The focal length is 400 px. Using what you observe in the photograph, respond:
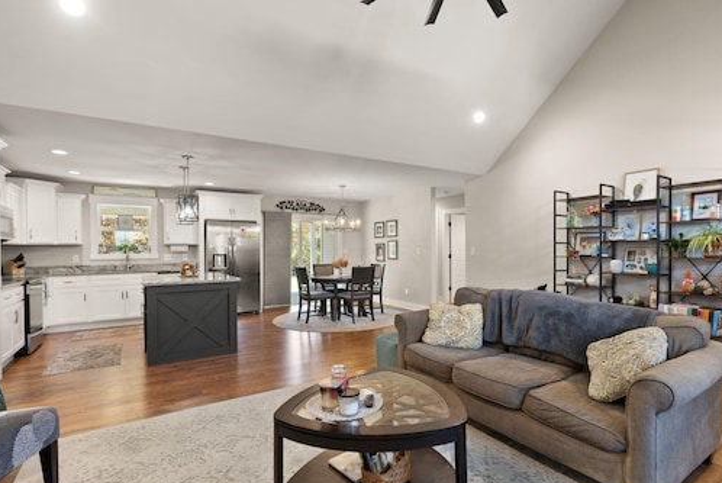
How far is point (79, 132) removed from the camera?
4226 millimetres

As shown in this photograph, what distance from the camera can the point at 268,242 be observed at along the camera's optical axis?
8.67m

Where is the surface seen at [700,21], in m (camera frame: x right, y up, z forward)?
(3.39, 2.19, 3.71)

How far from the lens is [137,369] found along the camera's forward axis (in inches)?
174

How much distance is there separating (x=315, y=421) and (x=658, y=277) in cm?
389

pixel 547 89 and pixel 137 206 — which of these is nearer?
pixel 547 89

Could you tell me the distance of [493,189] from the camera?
5998 millimetres

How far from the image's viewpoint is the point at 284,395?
3453 millimetres

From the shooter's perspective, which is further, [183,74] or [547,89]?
[547,89]

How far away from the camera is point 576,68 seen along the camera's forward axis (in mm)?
4884

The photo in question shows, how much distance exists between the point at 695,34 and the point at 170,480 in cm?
573

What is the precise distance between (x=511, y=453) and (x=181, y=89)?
3796 millimetres

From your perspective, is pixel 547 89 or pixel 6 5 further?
pixel 547 89

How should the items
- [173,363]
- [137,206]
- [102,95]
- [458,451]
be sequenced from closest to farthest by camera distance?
[458,451]
[102,95]
[173,363]
[137,206]

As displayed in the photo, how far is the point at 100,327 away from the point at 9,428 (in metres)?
5.42

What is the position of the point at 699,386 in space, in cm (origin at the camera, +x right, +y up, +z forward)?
(159, -68, 171)

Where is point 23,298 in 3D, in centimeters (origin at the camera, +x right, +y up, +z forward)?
(-392, -68, 514)

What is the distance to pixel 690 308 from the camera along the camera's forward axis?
3.53 meters

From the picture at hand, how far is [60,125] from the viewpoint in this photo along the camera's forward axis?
13.1ft

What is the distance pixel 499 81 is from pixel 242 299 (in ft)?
19.2

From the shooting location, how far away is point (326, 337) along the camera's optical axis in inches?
222

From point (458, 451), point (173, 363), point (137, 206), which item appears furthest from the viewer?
point (137, 206)

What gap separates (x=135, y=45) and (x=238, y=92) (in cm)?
83
